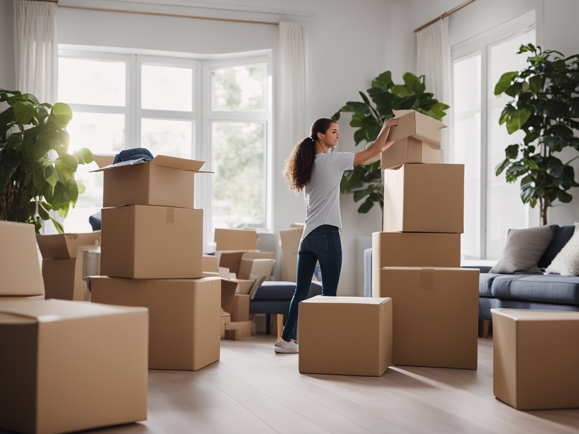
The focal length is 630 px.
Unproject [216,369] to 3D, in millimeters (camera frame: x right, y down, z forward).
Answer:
(-364, 766, 3150)

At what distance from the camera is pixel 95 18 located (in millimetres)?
5866

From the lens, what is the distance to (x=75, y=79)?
611 centimetres

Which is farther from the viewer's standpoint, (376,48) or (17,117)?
(376,48)

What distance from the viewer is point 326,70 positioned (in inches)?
249

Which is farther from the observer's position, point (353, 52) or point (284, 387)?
point (353, 52)

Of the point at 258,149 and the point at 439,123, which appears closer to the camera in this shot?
the point at 439,123

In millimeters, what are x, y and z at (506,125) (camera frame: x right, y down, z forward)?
(1789, -752, 5204)

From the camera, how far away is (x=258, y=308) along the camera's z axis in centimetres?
472

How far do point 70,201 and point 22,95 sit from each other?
2.96 ft

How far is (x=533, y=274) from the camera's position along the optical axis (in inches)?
164

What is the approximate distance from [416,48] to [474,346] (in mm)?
4141

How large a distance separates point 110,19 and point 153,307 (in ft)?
12.3

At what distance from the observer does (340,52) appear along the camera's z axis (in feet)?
20.9

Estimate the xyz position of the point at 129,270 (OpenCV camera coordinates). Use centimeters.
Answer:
(-79, 26, 309)

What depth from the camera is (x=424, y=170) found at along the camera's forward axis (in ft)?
11.0

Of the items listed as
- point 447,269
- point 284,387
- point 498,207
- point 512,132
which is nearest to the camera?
point 284,387

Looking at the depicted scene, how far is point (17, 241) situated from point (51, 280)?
2566mm

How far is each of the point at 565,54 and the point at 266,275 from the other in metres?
2.88

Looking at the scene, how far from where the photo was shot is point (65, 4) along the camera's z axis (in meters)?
5.76

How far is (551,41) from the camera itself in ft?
16.0

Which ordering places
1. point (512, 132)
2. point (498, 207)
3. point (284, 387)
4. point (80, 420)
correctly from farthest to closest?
point (498, 207), point (512, 132), point (284, 387), point (80, 420)

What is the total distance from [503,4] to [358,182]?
78.0 inches
